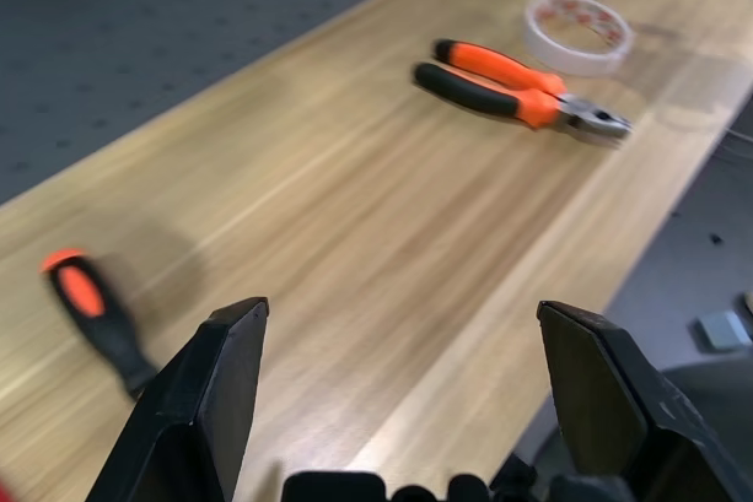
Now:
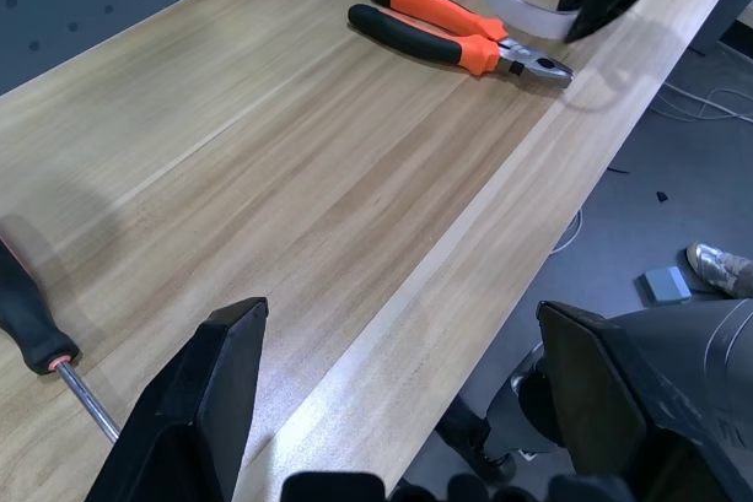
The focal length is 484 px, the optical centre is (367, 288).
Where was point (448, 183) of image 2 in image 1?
[509, 230]
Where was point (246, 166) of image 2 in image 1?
[318, 212]
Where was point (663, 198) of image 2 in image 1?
[717, 240]
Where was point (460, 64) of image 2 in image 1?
[517, 116]
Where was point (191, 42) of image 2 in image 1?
[268, 97]
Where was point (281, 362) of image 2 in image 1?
[349, 399]
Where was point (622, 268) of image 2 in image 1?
[674, 312]
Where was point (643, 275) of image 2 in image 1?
[697, 320]
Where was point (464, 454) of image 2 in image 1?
hidden
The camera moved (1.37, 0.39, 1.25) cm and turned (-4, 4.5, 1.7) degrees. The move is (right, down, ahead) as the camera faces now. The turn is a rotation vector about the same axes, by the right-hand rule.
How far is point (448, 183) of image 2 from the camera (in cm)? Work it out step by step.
Match in image 1: (509, 230)
Lens distortion: small
With the camera's turn undone = (509, 230) rotated by (4, -4.5, -1.7) degrees = (468, 193)
Shift in x = 468 - 448 = 20 px
Pixels from centre = 468 - 367 = 101 px
Depth = (focal length * move right - pixels from centre * move ahead) / shift = (484 * 1.37 - 101 * 1.25) / 20 = (663.08 - 126.25) / 20 = 536.83 / 20 = 26.8 cm
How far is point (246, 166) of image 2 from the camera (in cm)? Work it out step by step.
Match in image 1: (318, 212)
Lens distortion: small
With the camera's turn undone = (318, 212) rotated by (4, -4.5, -1.7) degrees = (275, 178)
Shift in x = 275 - 246 = 29 px
Pixels from centre = 275 - 367 = -92 px
Depth = (focal length * move right - pixels from centre * move ahead) / shift = (484 * 1.37 - (-92) * 1.25) / 29 = (663.08 - (-115)) / 29 = 778.08 / 29 = 26.8 cm
